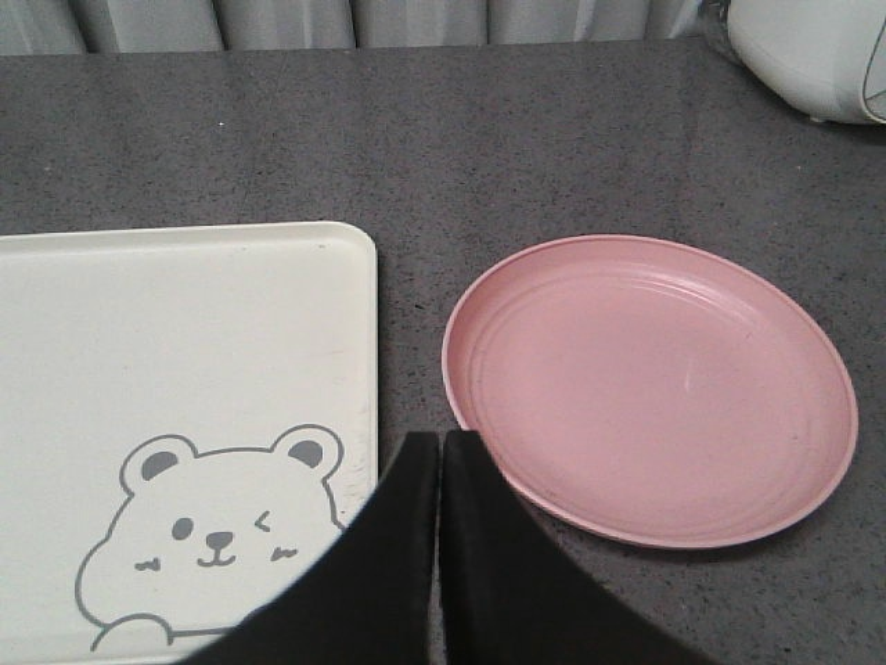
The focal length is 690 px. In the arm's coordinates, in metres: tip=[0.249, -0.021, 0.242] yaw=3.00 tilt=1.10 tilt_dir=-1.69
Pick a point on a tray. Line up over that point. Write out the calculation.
Tray: pixel (188, 398)
Going straight down, the gripper lands: below the picture
Error right in the picture ≈ -0.135 m
Error up in the picture ≈ 0.148 m
Picture right, in the arm's axes = (cos(yaw), sin(yaw)) = (cos(3.00), sin(3.00)) = (-0.990, 0.141)
Picture up, in the arm's axes = (-sin(yaw), cos(yaw)) = (-0.141, -0.990)
Move = error right · picture right + error up · picture up = -0.135 · (-0.990, 0.141) + 0.148 · (-0.141, -0.990) = (0.113, -0.166) m
Goal = tip + move = (0.249, -0.021) + (0.113, -0.166) = (0.362, -0.187) m
Length of the move = √(0.113² + (-0.166)²) = 0.201 m
Lined up before the move (within 0.02 m)? 0.201 ≥ 0.02, so no
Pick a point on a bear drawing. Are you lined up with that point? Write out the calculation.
Bear drawing: pixel (213, 529)
Going straight down, the gripper lands: below the picture
Error right in the picture ≈ -0.105 m
Error up in the picture ≈ 0.075 m
Picture right, in the arm's axes = (cos(yaw), sin(yaw)) = (cos(3.00), sin(3.00)) = (-0.990, 0.141)
Picture up, in the arm's axes = (-sin(yaw), cos(yaw)) = (-0.141, -0.990)
Move = error right · picture right + error up · picture up = -0.105 · (-0.990, 0.141) + 0.075 · (-0.141, -0.990) = (0.093, -0.089) m
Goal = tip + move = (0.249, -0.021) + (0.093, -0.089) = (0.342, -0.110) m
Length of the move = √(0.093² + (-0.089)²) = 0.129 m
Lined up (within 0.02 m)? 0.129 ≥ 0.02, so no
